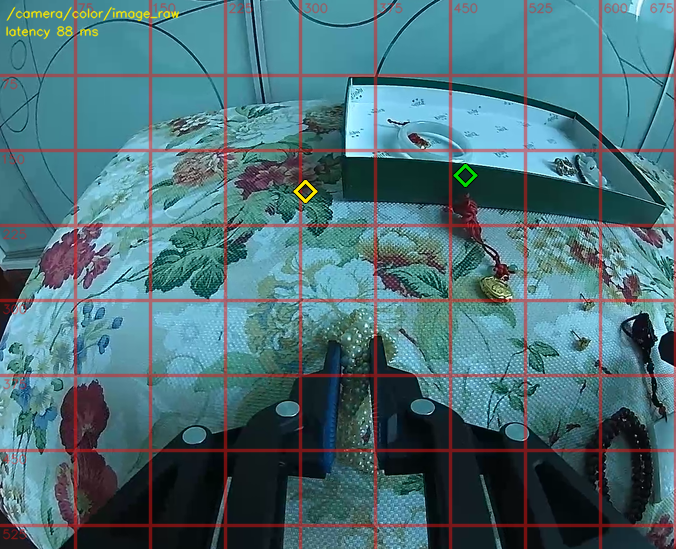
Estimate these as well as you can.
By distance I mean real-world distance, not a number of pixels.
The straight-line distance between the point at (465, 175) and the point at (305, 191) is 11.6 centimeters.
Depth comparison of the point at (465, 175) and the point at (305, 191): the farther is the point at (305, 191).
